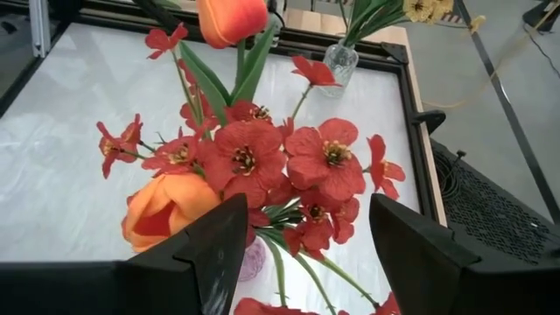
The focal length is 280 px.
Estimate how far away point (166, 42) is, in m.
0.19
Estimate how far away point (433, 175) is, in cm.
51.3
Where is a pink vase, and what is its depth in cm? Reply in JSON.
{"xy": [259, 255], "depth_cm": 39.6}
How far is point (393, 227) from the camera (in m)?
0.09
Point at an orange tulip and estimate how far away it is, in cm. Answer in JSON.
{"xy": [178, 197], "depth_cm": 9.6}
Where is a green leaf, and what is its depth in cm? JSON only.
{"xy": [255, 59], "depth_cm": 16.4}
